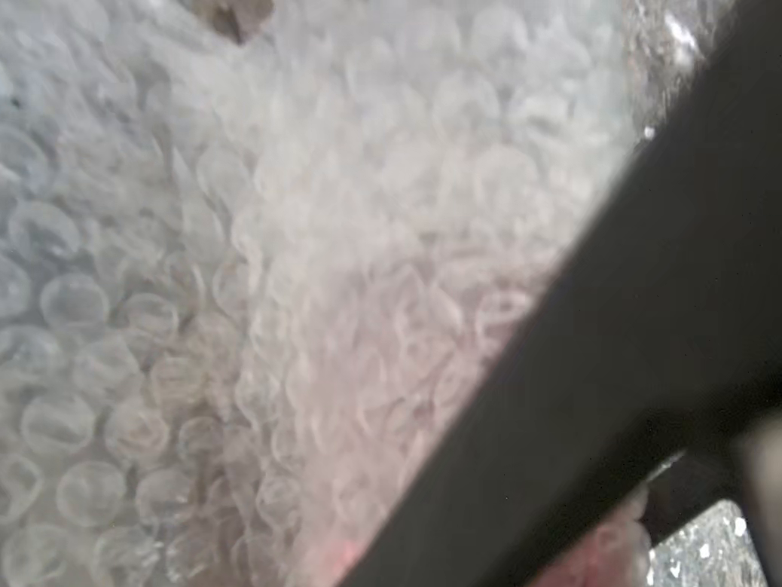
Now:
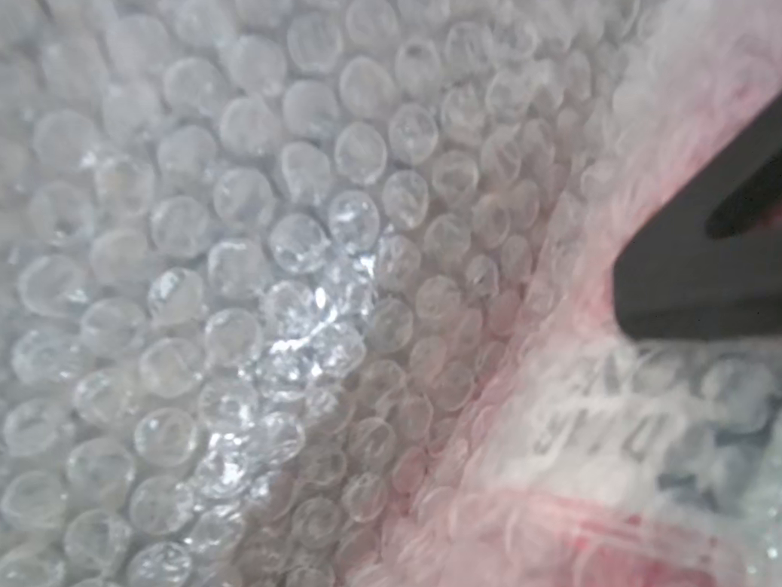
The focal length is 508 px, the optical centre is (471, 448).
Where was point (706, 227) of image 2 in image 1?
moved
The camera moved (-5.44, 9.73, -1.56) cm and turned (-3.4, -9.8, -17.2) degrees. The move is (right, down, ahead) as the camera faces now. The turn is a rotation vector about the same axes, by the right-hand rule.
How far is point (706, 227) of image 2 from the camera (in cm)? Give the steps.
Match in image 1: it moved, so can't triangulate
Depth by eye ≈ 7.0 cm
